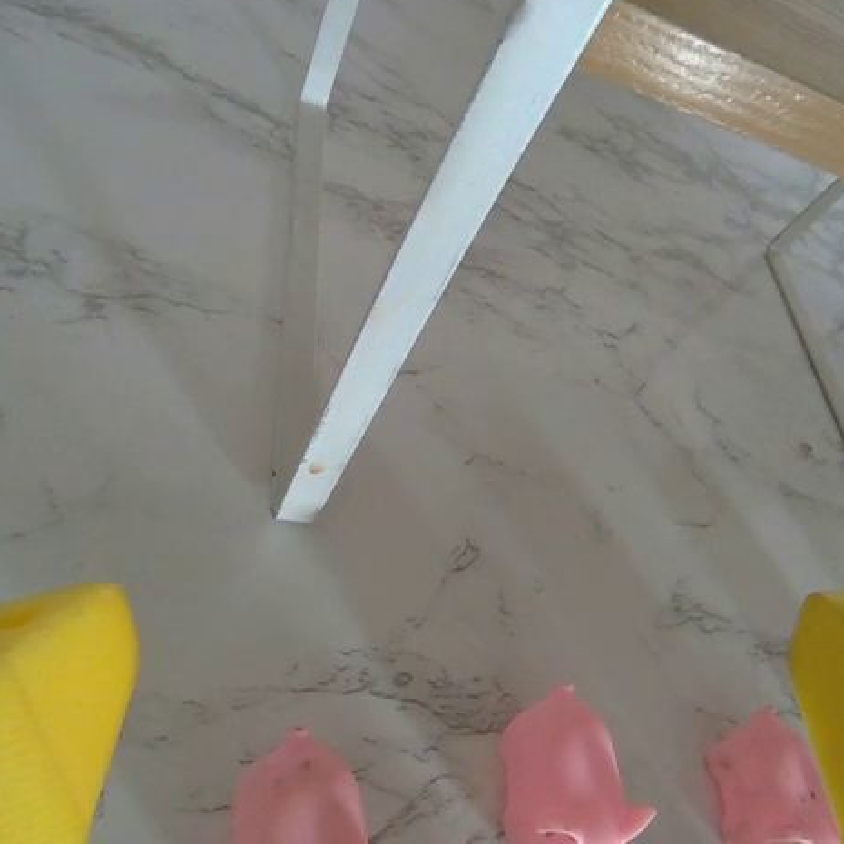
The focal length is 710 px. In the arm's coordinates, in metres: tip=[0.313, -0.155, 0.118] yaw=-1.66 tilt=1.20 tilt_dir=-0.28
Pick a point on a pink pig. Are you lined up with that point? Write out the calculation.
Pink pig: pixel (565, 797)
Going straight down, the gripper lands at: (298, 744)
Error right in the image ≈ 0.069 m
Error up in the image ≈ -0.006 m
Image right, in the arm's axes = (cos(yaw), sin(yaw)) = (cos(-1.66), sin(-1.66)) = (-0.089, -0.996)
Image up, in the arm's axes = (-sin(yaw), cos(yaw)) = (0.996, -0.089)
Move = error right × image right + error up × image up = 0.069 × (-0.089, -0.996) + (-0.006) × (0.996, -0.089) = (-0.012, -0.068) m
Target = tip + move = (0.313, -0.155) + (-0.012, -0.068) = (0.301, -0.223) m
Length of the move = √((-0.012)² + (-0.068)²) = 0.069 m
Lined up (within 0.02 m)? 0.069 ≥ 0.02, so no
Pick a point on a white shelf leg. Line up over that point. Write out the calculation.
White shelf leg: pixel (554, 22)
Going straight down, the gripper lands at: (298, 744)
Error right in the image ≈ -0.011 m (as if seen from straight overhead; perspective puts the point's pixel right of the landing spot)
Error up in the image ≈ 0.064 m
Image right, in the arm's axes = (cos(yaw), sin(yaw)) = (cos(-1.66), sin(-1.66)) = (-0.089, -0.996)
Image up, in the arm's axes = (-sin(yaw), cos(yaw)) = (0.996, -0.089)
Move = error right × image right + error up × image up = -0.011 × (-0.089, -0.996) + 0.064 × (0.996, -0.089) = (0.065, 0.005) m
Target = tip + move = (0.313, -0.155) + (0.065, 0.005) = (0.378, -0.150) m
Length of the move = √(0.065² + 0.005²) = 0.065 m
Lined up to begin with (within 0.02 m)? 0.065 ≥ 0.02, so no
